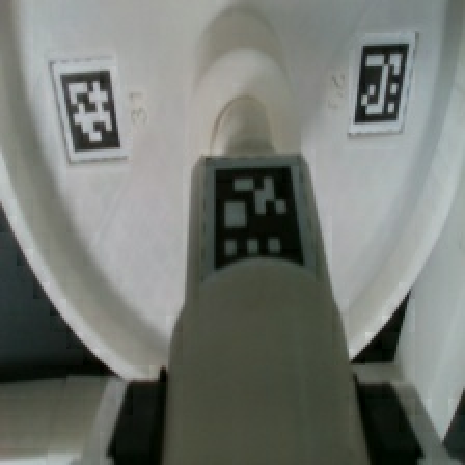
From this photo, how wide is the square tag seen at (383, 69)? Measure in meters.
0.025m
What depth would a depth sensor at the camera report for the square tag seen at (383, 69)? Measure in meters.
0.146m
